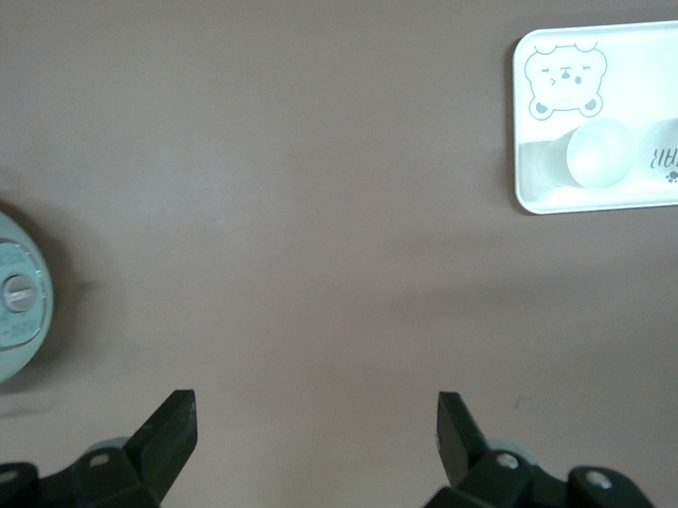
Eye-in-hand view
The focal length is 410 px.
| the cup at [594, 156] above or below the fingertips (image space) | above |
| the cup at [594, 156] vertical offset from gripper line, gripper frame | 5.9 inches up |
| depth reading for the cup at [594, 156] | 17.5 inches |
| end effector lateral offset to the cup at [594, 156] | 11.2 inches right |
